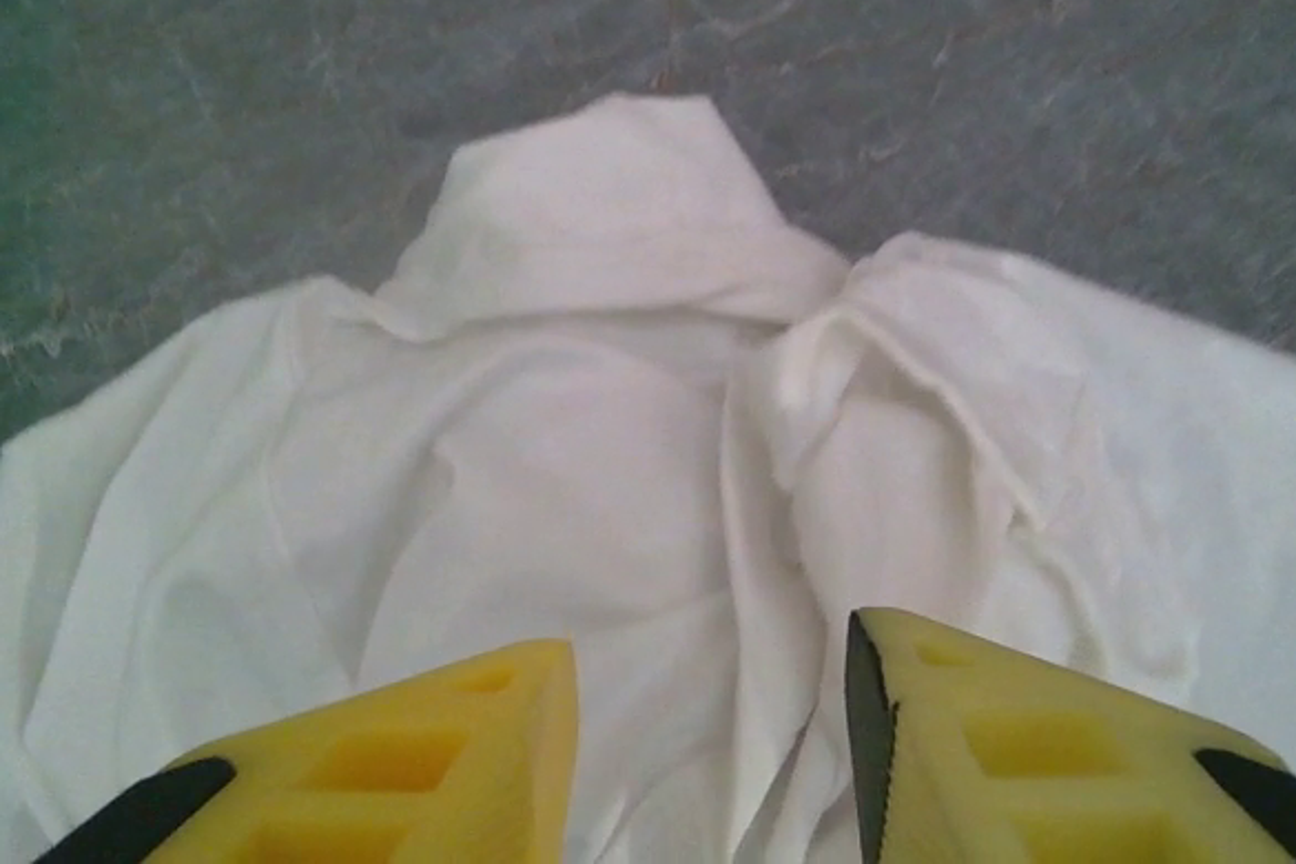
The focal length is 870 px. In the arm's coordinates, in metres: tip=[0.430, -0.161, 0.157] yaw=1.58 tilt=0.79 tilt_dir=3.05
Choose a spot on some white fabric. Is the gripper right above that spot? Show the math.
White fabric: at (623, 419)
Where the gripper would land: (671, 647)
Error right in the picture ≈ -0.011 m
Error up in the picture ≈ 0.050 m
Picture right, in the arm's axes = (cos(yaw), sin(yaw)) = (cos(1.58), sin(1.58)) = (-0.009, 1.000)
Picture up, in the arm's axes = (-sin(yaw), cos(yaw)) = (-1.000, -0.009)
Move = error right × picture right + error up × picture up = -0.011 × (-0.009, 1.000) + 0.050 × (-1.000, -0.009) = (-0.050, -0.011) m
New position = tip + move = (0.430, -0.161) + (-0.050, -0.011) = (0.380, -0.172) m
Distance to move = √((-0.050)² + (-0.011)²) = 0.051 m
Lined up (within 0.02 m)? 0.051 ≥ 0.02, so no
